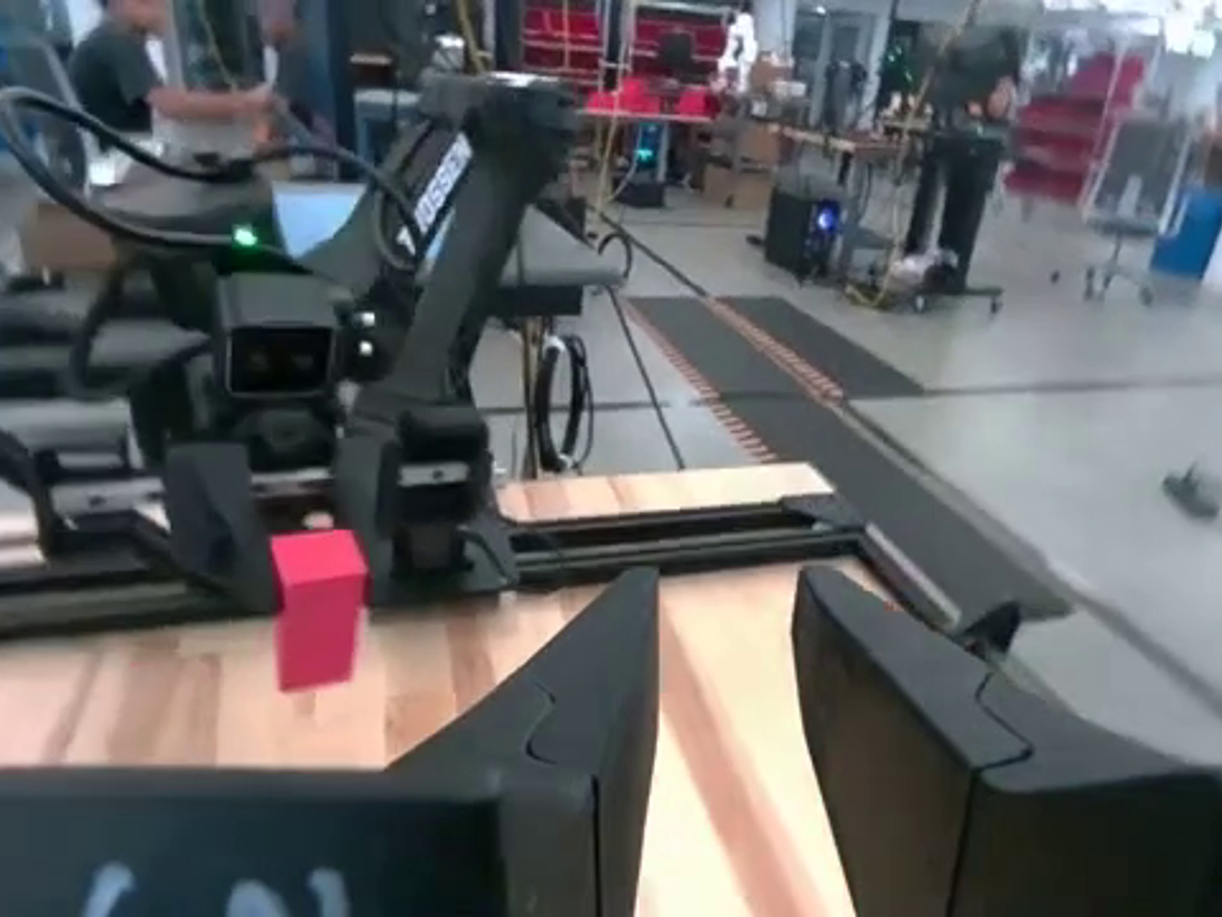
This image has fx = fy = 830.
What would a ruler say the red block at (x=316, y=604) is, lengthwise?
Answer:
62 mm
